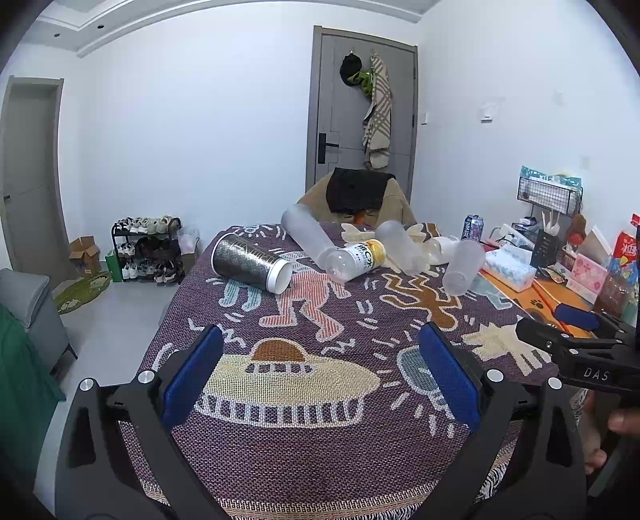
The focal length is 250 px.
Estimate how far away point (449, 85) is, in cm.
120.6
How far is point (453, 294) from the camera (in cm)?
43.6
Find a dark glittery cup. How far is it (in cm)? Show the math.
Position in the image: (236, 259)
Endpoints: (245, 283), (257, 247)
Apparent size = √((257 − 245)² + (283 − 247)²) = 38 px
Physical size ≈ 6.8 cm
Distance = focal length × physical size / apparent size = 250 × 6.8 / 38 = 44.7 cm
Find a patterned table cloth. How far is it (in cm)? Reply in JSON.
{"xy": [321, 414], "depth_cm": 21.8}
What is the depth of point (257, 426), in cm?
19.8
